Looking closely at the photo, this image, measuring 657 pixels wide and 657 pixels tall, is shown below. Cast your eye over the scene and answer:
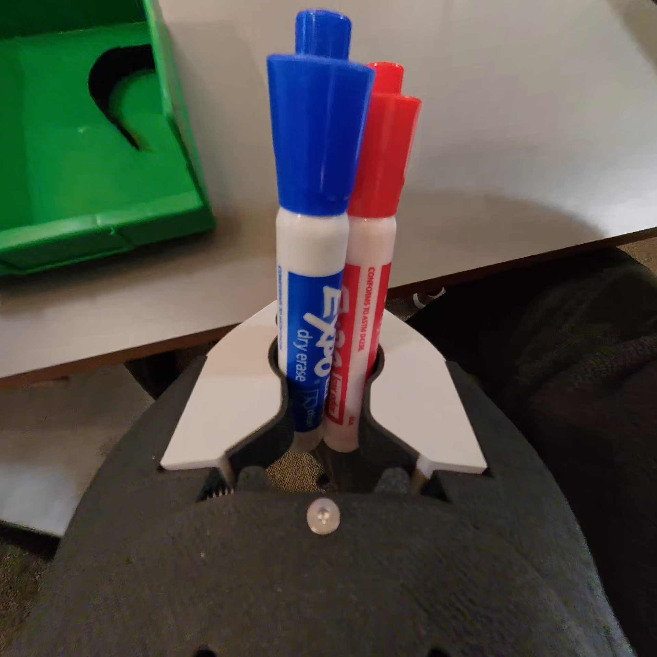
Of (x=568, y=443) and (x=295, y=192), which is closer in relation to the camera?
(x=295, y=192)

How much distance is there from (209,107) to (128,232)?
172mm

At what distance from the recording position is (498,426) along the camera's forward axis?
0.234 ft

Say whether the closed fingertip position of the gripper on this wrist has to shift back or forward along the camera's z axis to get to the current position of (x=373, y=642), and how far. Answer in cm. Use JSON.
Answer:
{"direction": "back", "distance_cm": 10.7}

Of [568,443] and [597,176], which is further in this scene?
[597,176]

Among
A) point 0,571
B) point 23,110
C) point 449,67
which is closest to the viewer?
point 23,110

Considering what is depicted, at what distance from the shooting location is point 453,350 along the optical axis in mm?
351

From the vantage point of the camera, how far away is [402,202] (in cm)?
25.5

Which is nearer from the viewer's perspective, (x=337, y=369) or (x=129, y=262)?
(x=337, y=369)

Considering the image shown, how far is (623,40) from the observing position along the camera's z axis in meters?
0.322

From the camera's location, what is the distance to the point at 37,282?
219mm

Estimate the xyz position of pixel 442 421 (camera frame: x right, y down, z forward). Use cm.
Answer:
(3.0, 2.4, 7.2)

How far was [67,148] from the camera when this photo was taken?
0.248 meters

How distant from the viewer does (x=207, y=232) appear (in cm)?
23.7

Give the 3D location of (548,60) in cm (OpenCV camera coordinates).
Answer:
(24.6, -30.0, 30.8)

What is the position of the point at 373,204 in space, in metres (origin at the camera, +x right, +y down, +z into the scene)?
(0.010, -0.029, 0.064)

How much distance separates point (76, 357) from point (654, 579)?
39.3 cm

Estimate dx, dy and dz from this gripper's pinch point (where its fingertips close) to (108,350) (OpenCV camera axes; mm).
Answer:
(-165, 25, 64)

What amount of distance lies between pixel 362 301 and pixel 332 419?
48 millimetres

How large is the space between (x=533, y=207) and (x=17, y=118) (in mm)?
484

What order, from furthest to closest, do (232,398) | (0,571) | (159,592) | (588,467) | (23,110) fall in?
(0,571)
(23,110)
(588,467)
(232,398)
(159,592)

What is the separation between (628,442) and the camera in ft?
0.632

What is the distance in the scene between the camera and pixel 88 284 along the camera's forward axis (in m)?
0.221

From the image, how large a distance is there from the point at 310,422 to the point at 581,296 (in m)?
0.350

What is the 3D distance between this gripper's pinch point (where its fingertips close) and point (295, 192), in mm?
92

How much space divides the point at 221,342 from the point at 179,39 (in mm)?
382

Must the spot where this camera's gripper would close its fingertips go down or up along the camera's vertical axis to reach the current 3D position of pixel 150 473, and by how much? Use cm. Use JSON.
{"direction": "down", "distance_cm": 4.1}
